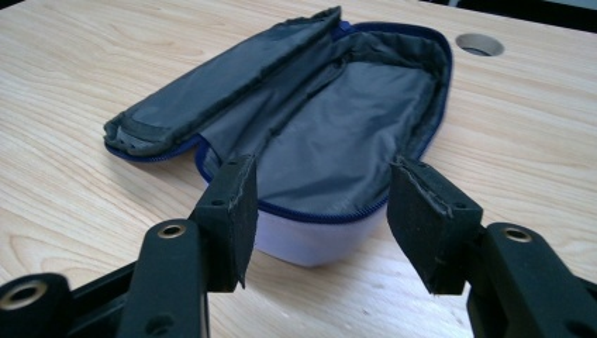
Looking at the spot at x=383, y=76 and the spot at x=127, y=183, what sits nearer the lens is the spot at x=127, y=183.
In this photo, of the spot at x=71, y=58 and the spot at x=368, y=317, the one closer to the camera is the spot at x=368, y=317.
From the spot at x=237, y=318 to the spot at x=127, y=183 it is 12.2 centimeters.
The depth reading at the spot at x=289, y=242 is 14.9 centimeters.
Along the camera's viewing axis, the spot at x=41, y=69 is 30.0 centimeters out.
